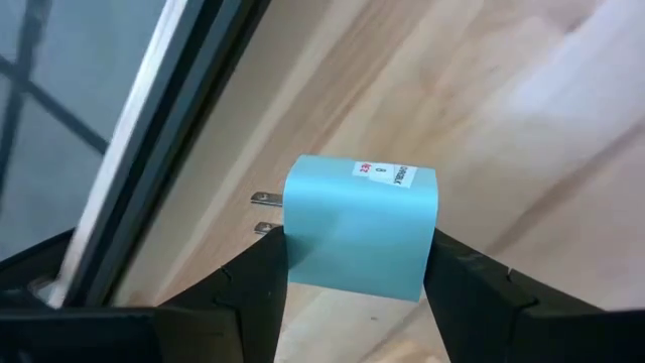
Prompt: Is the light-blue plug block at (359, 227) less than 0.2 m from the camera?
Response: Yes.

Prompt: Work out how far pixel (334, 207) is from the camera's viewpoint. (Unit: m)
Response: The camera is 0.092 m from pixel (334, 207).

